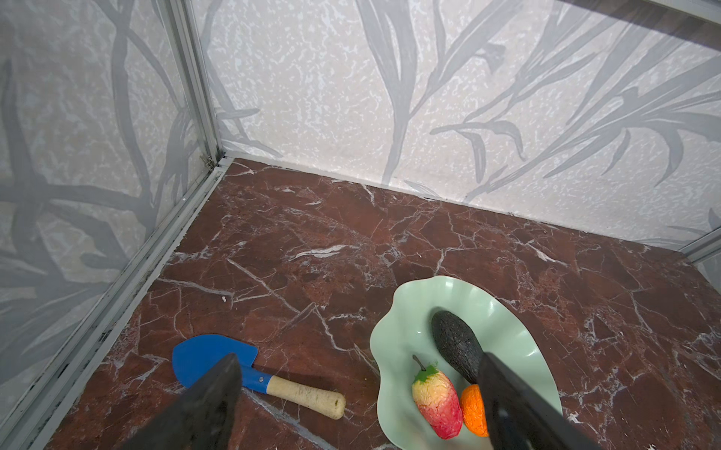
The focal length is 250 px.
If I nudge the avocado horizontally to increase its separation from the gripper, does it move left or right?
right
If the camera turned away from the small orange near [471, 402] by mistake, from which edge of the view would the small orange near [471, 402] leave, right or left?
right
